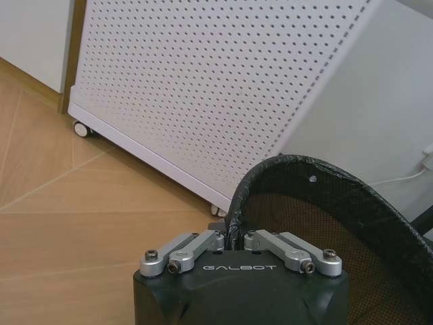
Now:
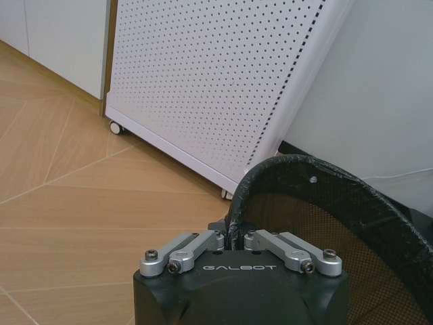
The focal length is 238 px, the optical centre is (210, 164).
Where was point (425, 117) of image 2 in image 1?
[403, 131]
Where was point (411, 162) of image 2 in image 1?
[386, 173]
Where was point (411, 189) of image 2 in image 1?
[384, 198]
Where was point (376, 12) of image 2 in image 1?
[370, 23]
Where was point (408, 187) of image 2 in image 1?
[382, 196]
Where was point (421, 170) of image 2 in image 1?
[394, 180]
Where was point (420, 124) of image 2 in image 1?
[399, 137]
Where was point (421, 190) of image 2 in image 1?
[393, 198]
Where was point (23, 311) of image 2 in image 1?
out of view
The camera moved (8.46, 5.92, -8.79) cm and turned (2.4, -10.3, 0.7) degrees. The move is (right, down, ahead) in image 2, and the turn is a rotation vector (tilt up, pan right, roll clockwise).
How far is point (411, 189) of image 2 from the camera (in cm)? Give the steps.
Same point in image 1: (384, 198)
Lens distortion: small
Without the rotation = (384, 198) rotated by (-2.4, 10.3, -0.7) degrees = (463, 212)
Shift in x = 463 - 411 = 52 px
Pixels from centre = 463 - 210 = 253 px
Depth = (focal length × move right - pixels from centre × move ahead) / shift = (238 × 8.46 - 253 × (-8.79)) / 52 = (2013.48 - (-2223.87)) / 52 = 4237.35 / 52 = 81.5 cm
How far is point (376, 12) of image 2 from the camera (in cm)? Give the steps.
Same point in image 1: (370, 23)
Lens distortion: small
Without the rotation = (370, 23) rotated by (-2.4, 10.3, -0.7) degrees = (434, 13)
Shift in x = 434 - 376 = 58 px
Pixels from centre = 434 - 210 = 224 px
Depth = (focal length × move right - pixels from centre × move ahead) / shift = (238 × 8.46 - 224 × (-8.79)) / 58 = (2013.48 - (-1968.96)) / 58 = 3982.44 / 58 = 68.7 cm
